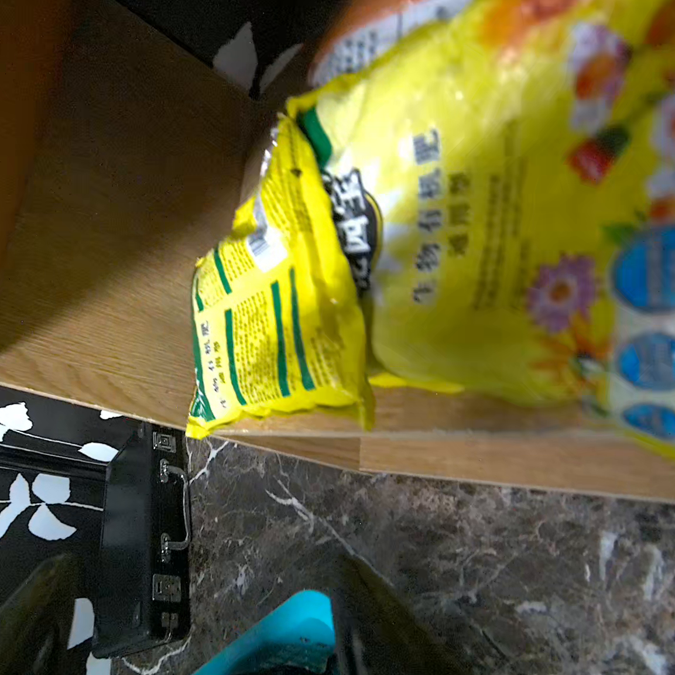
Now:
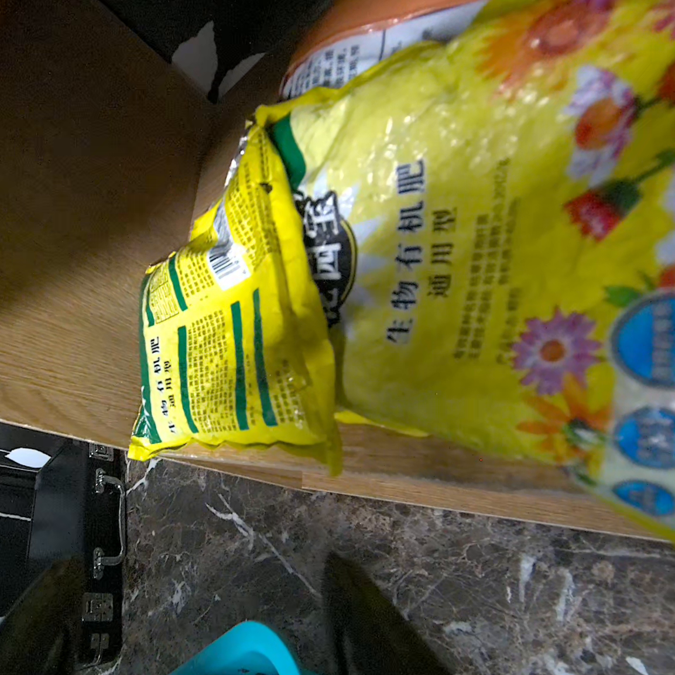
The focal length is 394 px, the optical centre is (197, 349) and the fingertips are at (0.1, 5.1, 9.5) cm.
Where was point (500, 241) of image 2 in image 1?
[511, 196]
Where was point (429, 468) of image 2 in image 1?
[462, 421]
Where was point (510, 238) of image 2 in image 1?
[520, 192]
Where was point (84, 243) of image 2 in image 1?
[140, 243]
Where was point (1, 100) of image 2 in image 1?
[64, 122]
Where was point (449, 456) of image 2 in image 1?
[481, 410]
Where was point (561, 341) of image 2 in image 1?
[567, 281]
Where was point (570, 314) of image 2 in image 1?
[574, 256]
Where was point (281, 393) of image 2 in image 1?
[317, 358]
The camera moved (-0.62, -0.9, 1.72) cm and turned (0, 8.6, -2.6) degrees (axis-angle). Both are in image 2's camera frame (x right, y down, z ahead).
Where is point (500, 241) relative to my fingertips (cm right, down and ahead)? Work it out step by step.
Match in image 1: (511, 196)
Lens distortion: small
With the camera's turn undone = (511, 196) rotated by (0, -8.6, 2.6) degrees = (430, 223)
Disparity in x = 430 - 500 = -70 px
Pixels from centre = 430 - 197 = 233 px
Depth = (focal length × move right - pixels from centre × move ahead) / disparity = (394 × (-0.62) - 233 × 1.72) / (-70) = (-244.28 - 400.76) / (-70) = -645.04 / (-70) = 9.2 cm
Right of the camera = (x - centre x) × depth / focal length = (500 - 197) × 9.2 / 394 = 7.1 cm
Down from the camera = (y - centre y) × depth / focal length = (241 - 349) × 9.2 / 394 = -2.5 cm
From the fingertips = (right, down, depth) - fingertips = (7.1, -2.5, 9.2) - (0.1, 5.1, 9.5) = (7.0, -7.6, -0.3) cm
Would closing now pinch that exact spot? no
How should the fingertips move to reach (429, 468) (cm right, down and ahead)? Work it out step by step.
Match in image 1: (462, 421)
Lens distortion: small
With the camera's turn undone = (462, 421) rotated by (0, -8.6, 2.6) degrees = (380, 425)
Disparity in x = 380 - 429 = -49 px
Pixels from centre = 380 - 197 = 183 px
Depth = (focal length × move right - pixels from centre × move ahead) / disparity = (394 × (-0.62) - 183 × 1.72) / (-49) = (-244.28 - 314.76) / (-49) = -559.04 / (-49) = 11.4 cm
Right of the camera ≈ 6.8 cm
Down from the camera ≈ 3.2 cm
From the fingertips = (right, down, depth) - fingertips = (6.8, 3.2, 11.4) - (0.1, 5.1, 9.5) = (6.7, -1.9, 1.9) cm
Would closing now pinch that exact spot? no
